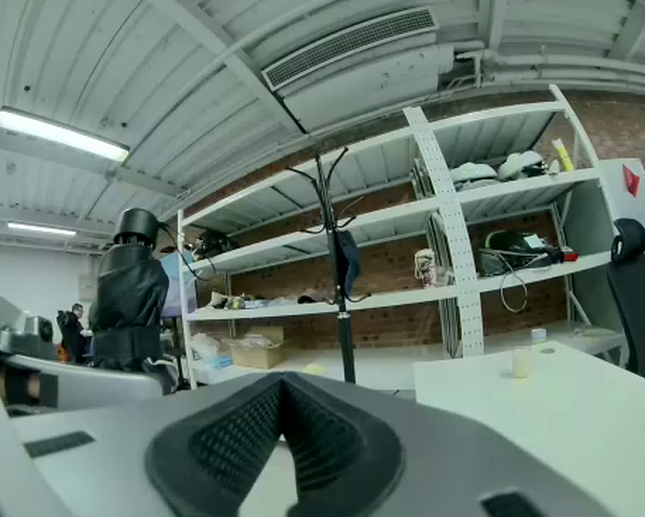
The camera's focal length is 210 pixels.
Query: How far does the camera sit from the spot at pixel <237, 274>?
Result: Approximately 217.5cm.
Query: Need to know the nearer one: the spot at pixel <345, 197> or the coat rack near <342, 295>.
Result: The nearer one is the coat rack near <342, 295>.
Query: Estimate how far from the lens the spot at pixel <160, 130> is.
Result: The camera is 162.2cm from the spot at pixel <160, 130>.
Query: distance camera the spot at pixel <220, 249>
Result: Somewhere near 147.1cm.
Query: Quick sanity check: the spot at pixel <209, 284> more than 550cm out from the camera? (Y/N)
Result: N
